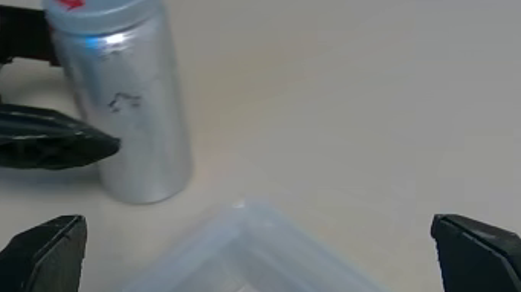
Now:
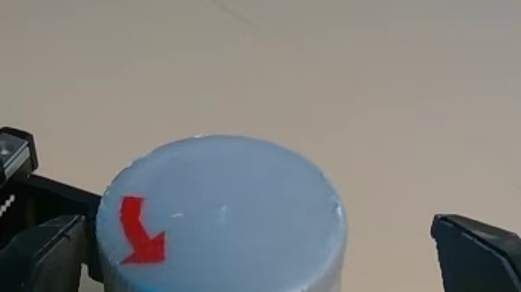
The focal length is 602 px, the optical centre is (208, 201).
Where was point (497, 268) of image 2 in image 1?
on the gripper
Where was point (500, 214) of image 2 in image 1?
out of view
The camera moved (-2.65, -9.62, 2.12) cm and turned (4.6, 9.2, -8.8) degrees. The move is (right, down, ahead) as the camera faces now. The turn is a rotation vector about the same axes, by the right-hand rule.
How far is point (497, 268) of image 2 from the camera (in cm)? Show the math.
Same point in image 1: it moves with the camera, so can't triangulate
Estimated depth: about 10.0 cm
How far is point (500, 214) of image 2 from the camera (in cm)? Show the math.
Same point in image 1: out of view, so can't triangulate
Estimated depth: about 40.6 cm
